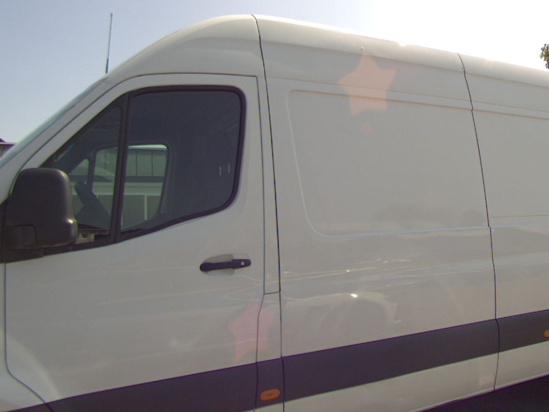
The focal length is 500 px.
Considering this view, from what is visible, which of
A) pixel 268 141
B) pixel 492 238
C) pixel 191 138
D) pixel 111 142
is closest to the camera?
pixel 111 142

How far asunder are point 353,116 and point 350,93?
5.7 inches

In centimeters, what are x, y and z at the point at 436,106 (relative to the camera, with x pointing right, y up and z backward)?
(105, 62, -313)

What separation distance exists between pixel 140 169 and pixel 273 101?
29.4 inches

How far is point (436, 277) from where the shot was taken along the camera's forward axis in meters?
2.89

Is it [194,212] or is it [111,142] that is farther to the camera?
[194,212]

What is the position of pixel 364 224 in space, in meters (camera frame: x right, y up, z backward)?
(0.51, -0.10, -2.73)

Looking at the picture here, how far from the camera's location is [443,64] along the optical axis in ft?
10.7

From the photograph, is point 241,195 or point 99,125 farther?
point 241,195

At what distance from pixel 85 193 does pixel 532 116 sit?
3067mm

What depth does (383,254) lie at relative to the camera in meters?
2.76

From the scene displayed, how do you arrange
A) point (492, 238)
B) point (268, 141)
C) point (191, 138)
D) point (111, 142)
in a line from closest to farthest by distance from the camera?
point (111, 142) < point (191, 138) < point (268, 141) < point (492, 238)

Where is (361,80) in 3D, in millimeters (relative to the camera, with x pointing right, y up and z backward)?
(521, 722, -2918)

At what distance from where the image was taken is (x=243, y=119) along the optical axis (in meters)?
2.55

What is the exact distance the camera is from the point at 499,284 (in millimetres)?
3125

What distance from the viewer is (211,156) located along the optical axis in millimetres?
2510

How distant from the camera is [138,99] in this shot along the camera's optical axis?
7.75ft

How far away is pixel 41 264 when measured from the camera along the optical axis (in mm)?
1984

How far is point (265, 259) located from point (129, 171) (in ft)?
2.50

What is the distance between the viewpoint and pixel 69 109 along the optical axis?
246 cm

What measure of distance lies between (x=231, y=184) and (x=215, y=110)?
414 mm

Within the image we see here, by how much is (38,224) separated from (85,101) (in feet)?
2.07
